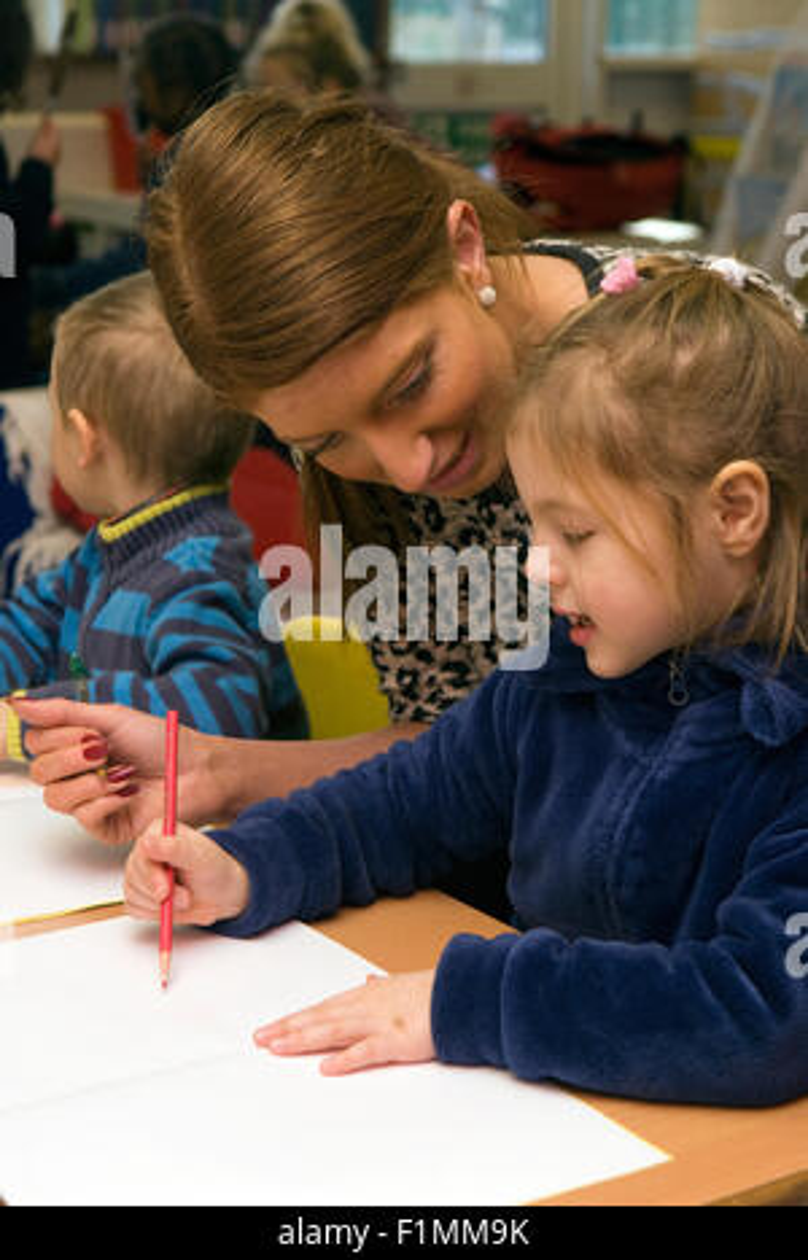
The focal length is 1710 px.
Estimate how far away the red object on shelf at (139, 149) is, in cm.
450.0
